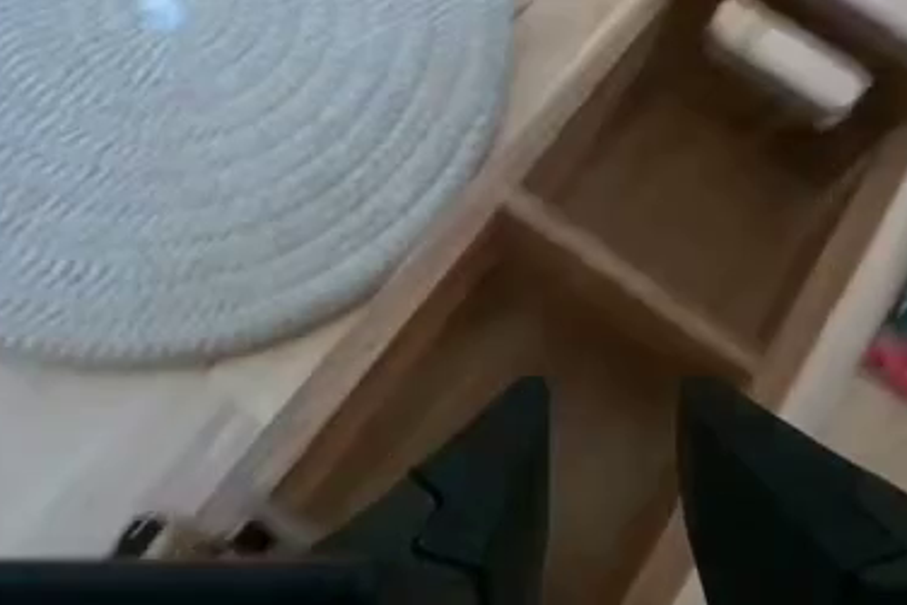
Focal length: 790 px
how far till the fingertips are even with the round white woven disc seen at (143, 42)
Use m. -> Around 0.122 m
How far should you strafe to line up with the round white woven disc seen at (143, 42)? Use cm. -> 12.0 cm to the left
